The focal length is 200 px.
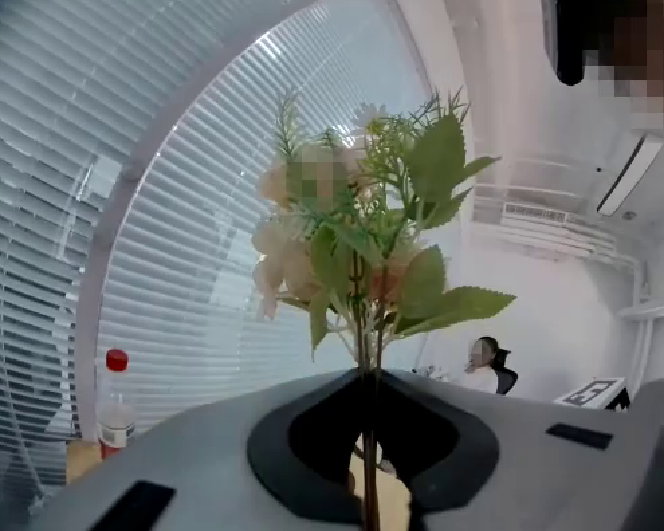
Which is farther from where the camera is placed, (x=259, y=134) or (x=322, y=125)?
(x=322, y=125)

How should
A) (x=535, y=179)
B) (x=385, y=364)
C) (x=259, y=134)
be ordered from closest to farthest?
(x=259, y=134) < (x=385, y=364) < (x=535, y=179)

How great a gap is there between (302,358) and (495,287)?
292.9 centimetres

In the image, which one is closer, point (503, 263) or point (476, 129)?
point (476, 129)

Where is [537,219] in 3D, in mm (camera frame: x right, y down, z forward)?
(2613, -635, 1787)

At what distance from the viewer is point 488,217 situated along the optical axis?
7.863 feet

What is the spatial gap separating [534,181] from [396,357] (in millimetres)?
2884

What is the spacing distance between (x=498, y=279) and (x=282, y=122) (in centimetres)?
315.8

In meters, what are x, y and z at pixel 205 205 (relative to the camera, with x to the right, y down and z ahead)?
(-0.225, -0.105, 0.332)

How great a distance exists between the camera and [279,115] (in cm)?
38.4

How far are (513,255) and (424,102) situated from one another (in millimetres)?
2694

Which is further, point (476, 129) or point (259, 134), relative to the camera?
point (476, 129)

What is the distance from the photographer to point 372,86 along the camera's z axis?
560 mm

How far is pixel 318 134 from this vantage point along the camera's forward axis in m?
0.469

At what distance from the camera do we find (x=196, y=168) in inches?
12.04

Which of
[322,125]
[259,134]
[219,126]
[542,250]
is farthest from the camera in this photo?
[542,250]

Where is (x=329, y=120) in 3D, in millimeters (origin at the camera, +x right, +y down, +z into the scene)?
(-18, -388, 479)

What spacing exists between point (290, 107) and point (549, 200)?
3282 mm

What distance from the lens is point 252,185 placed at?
388mm

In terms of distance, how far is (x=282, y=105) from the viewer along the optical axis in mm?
381

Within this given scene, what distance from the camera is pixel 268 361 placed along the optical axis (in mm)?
480

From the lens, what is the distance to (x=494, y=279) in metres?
2.326

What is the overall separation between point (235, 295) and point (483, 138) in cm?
291.4
